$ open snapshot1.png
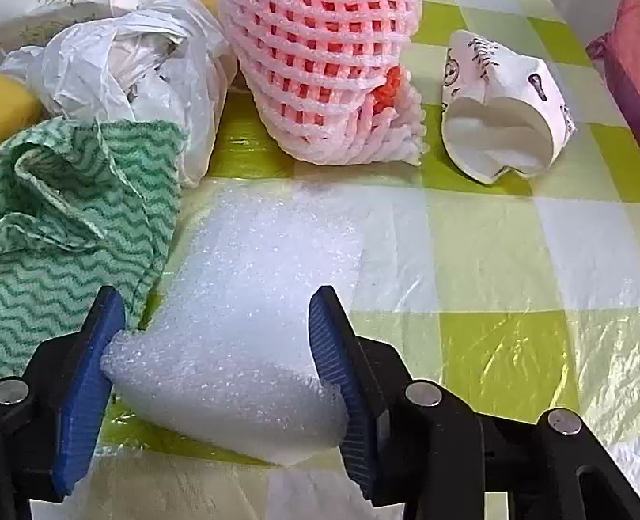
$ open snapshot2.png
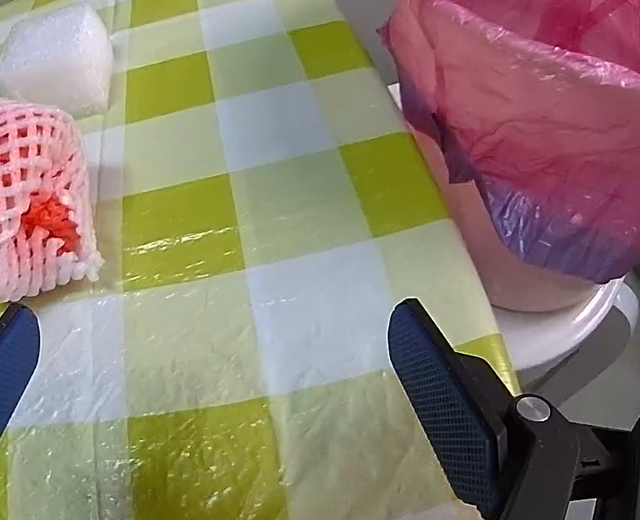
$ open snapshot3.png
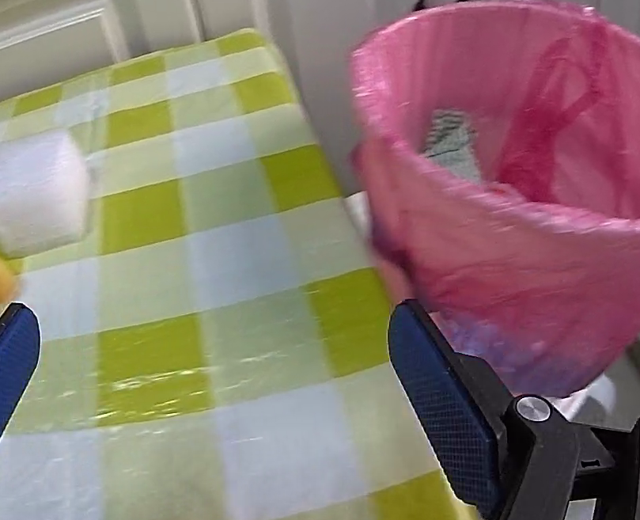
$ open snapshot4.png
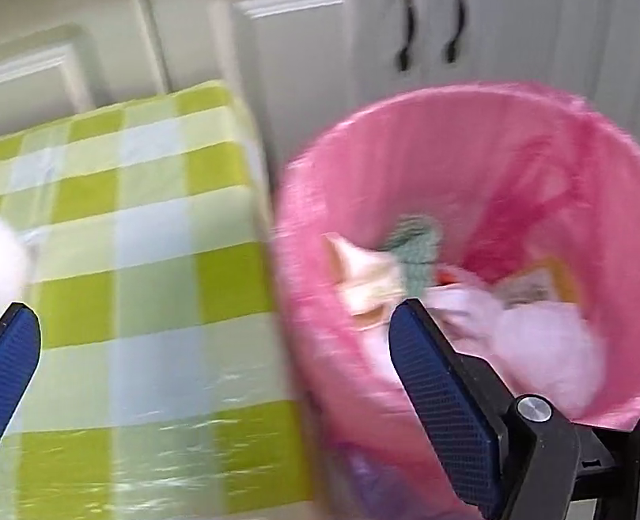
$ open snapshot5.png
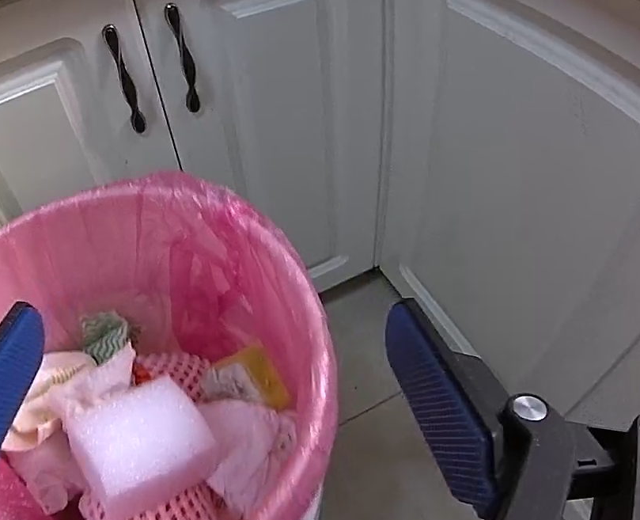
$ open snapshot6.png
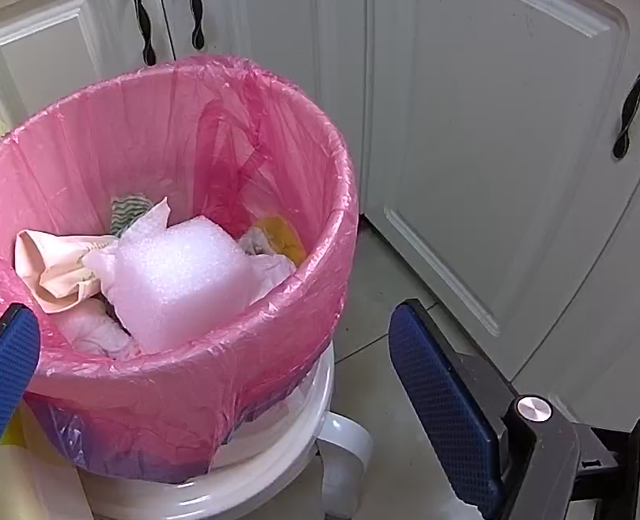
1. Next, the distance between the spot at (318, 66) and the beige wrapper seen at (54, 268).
508 millimeters
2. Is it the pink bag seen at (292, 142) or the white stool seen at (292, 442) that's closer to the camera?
the pink bag
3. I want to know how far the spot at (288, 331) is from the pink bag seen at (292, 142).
143 millimeters
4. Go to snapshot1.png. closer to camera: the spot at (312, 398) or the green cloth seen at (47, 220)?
the spot at (312, 398)
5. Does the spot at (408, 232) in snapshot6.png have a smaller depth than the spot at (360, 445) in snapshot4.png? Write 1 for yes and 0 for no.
0
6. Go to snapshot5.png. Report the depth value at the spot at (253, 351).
333 millimeters
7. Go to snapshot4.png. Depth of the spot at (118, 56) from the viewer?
423 millimeters
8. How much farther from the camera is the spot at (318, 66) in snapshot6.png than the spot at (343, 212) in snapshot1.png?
475 millimeters
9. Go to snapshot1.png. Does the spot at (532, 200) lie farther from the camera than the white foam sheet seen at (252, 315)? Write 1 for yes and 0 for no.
1
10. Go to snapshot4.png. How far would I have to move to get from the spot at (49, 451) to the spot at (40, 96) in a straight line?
374 millimeters
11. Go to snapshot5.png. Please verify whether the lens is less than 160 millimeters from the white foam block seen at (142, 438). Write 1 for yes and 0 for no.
0
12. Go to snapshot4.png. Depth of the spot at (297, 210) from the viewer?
239 millimeters
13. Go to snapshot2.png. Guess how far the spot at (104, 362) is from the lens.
187 millimeters
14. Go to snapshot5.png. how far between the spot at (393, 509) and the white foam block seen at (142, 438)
662 millimeters
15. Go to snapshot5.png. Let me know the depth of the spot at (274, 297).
263 millimeters
